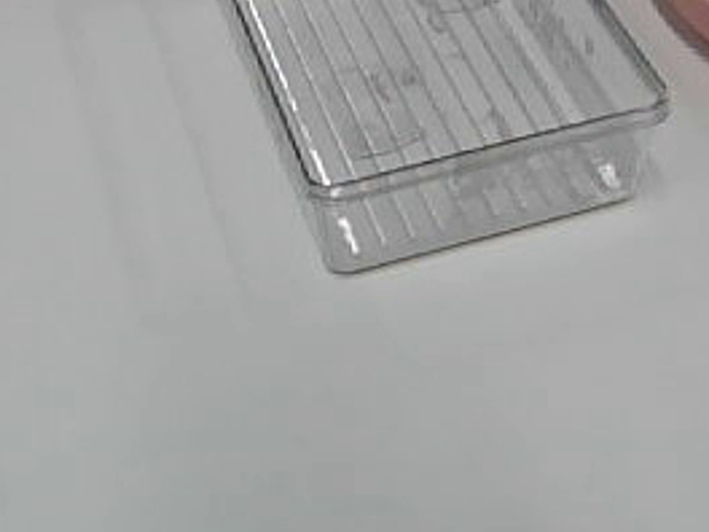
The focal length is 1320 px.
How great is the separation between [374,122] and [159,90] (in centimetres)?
9.1

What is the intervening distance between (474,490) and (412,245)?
10.1 cm

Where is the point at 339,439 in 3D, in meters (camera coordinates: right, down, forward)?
(-0.005, 0.056, 0.430)

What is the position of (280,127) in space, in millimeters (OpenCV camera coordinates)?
(-26, -49, 471)

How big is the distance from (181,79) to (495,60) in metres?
0.130

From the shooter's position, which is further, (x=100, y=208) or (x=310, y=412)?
(x=100, y=208)

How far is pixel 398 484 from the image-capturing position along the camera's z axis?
41.8cm

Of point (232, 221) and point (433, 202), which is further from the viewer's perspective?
point (232, 221)

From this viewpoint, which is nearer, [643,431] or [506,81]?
[643,431]

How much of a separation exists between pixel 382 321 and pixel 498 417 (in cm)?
5.7

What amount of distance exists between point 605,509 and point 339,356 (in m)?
0.105

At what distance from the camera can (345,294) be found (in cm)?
47.2

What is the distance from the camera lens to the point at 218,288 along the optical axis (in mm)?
475

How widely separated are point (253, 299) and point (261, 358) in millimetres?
27

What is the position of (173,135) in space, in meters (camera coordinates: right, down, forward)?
(-0.072, -0.052, 0.531)

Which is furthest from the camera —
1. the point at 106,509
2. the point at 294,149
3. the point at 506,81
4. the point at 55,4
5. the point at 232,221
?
the point at 55,4

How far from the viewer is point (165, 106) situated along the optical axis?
21.32 inches

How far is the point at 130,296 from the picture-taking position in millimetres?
475

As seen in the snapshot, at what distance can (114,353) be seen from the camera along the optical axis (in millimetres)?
458

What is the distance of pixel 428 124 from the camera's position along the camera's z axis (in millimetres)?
527

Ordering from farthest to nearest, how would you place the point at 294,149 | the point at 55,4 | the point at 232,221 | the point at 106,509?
the point at 55,4, the point at 232,221, the point at 294,149, the point at 106,509

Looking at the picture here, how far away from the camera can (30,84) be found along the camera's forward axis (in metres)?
0.554

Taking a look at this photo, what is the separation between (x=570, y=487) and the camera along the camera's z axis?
0.413 meters
